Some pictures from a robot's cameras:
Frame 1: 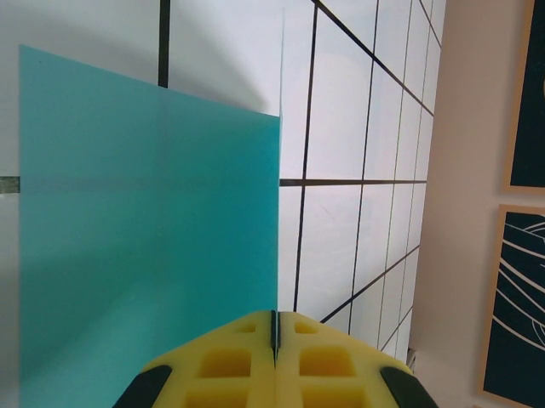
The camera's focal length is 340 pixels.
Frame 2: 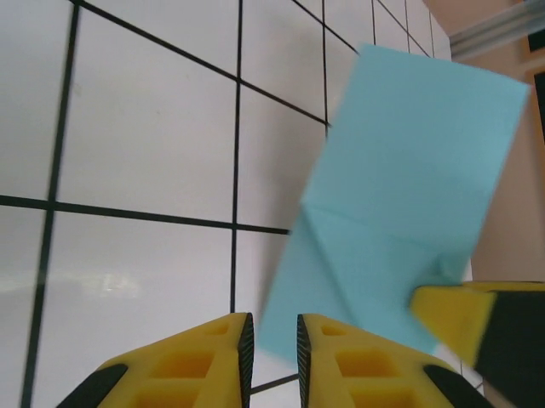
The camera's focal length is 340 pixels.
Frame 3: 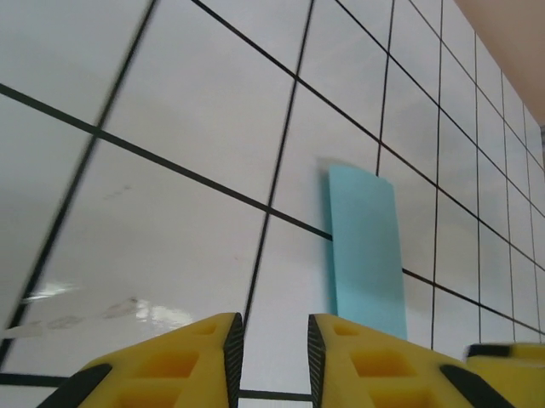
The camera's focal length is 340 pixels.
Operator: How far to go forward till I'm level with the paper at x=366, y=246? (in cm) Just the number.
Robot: 14.7
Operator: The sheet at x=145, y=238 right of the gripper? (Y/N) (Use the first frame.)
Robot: N
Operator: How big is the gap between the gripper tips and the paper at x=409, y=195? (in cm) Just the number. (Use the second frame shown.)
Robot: 12.1
